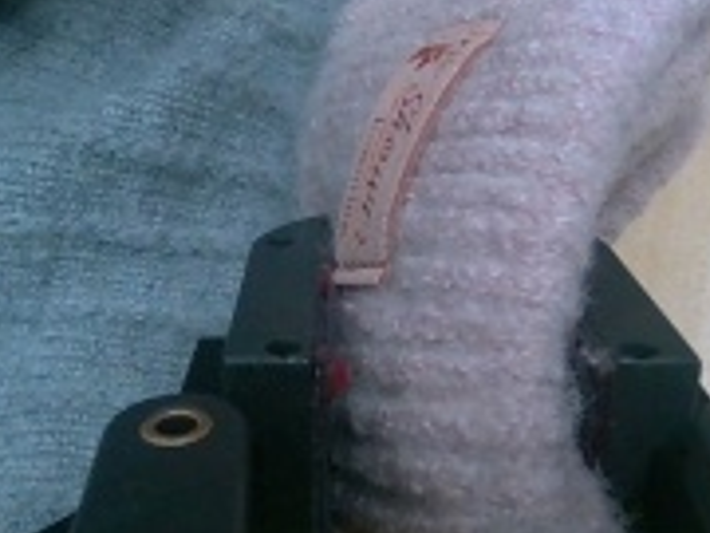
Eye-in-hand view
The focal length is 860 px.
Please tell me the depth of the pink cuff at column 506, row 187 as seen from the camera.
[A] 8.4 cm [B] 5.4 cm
A

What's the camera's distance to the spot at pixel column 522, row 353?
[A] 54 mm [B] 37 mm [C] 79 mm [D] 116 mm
C

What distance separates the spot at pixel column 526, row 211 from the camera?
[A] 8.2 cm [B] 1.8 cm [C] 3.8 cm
A

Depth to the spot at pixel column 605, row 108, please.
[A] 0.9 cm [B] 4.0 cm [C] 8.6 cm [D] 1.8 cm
C

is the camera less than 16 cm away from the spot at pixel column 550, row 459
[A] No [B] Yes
B

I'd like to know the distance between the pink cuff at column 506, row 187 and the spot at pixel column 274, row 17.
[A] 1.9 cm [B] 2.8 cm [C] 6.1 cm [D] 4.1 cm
C

